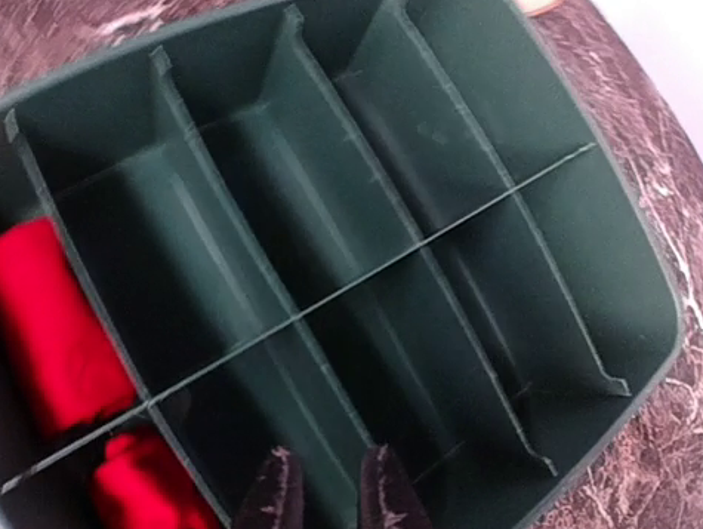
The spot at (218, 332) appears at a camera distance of 23.1 centimetres.
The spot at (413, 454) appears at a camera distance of 24.9 centimetres.
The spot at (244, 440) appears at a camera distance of 22.2 centimetres.
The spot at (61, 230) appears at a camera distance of 15.5 centimetres.
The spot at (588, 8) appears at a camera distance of 40.8 centimetres.
